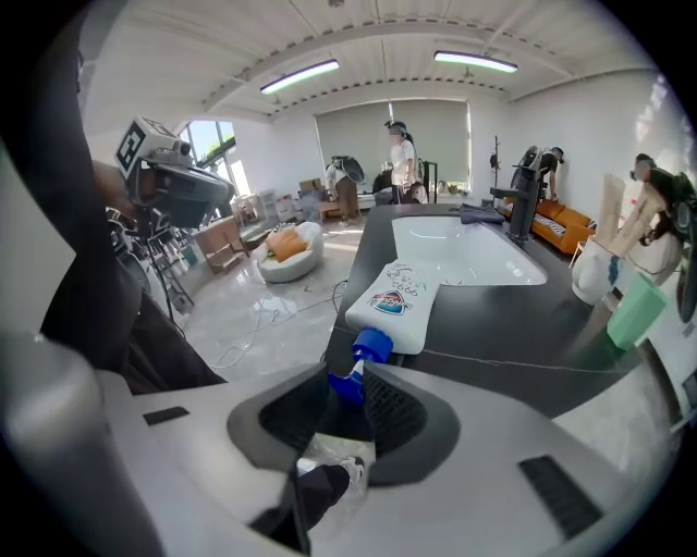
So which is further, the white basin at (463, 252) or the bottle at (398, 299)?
white basin
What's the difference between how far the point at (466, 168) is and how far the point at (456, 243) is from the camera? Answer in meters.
2.35
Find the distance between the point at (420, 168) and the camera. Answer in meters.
2.02
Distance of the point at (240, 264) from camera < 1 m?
No
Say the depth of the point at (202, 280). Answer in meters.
2.22
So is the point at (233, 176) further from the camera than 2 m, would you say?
Yes
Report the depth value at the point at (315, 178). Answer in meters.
3.50
